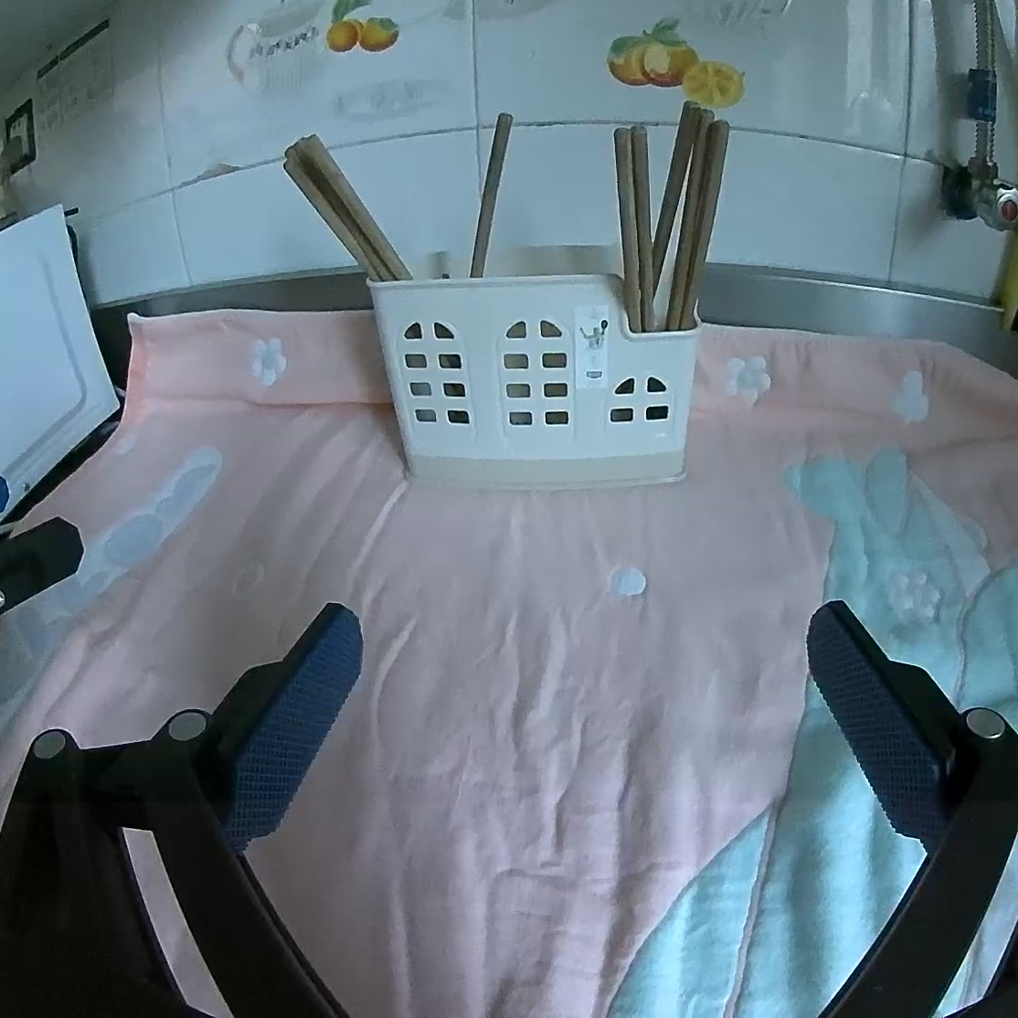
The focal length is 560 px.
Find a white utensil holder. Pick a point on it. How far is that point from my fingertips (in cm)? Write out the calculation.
Where the fingertips would meet: at (584, 606), depth ≈ 12.9 cm
White utensil holder: at (518, 380), depth ≈ 32.9 cm
Forward = object depth − fingertip depth = 32.9 − 12.9 = 20.0 cm
Right of the fingertips ≈ -3.7 cm
Down from the fingertips ≈ -7.8 cm
Distance = √(forward² + right² + down²) = √(20.0² + (-3.7)² + (-7.8)²) = 21.8 cm
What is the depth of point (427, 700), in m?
0.24
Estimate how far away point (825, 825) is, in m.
0.17
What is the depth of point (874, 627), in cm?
26.1
